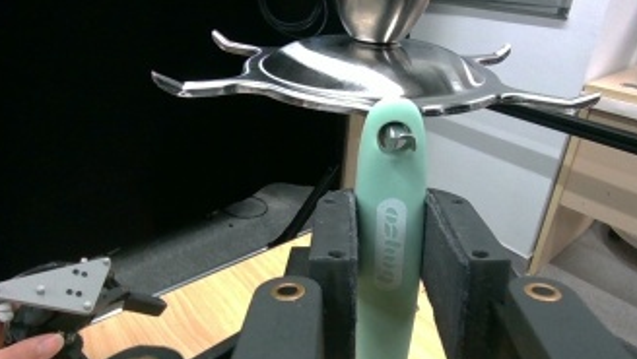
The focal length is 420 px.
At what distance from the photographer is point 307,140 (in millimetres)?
2080

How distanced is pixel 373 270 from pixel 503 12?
1.518 metres

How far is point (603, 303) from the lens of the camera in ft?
4.728

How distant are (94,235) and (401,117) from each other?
5.722ft

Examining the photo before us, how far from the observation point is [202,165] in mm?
1778

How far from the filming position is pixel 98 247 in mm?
1629

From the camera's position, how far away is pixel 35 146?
137.0 cm

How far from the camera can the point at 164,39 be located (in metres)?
1.482

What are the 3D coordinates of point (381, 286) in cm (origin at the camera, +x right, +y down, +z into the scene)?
(1.6, 2.7, 10.6)

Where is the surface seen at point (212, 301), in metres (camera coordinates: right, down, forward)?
(-0.147, 0.172, 0.598)

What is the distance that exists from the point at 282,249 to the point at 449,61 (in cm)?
60.2

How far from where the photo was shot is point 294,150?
81.02 inches

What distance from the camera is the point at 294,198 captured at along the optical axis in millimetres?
2125

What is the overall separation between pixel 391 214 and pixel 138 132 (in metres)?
1.608

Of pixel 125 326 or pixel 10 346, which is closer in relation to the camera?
pixel 10 346

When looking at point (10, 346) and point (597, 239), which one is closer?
point (10, 346)

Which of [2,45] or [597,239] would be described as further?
[597,239]
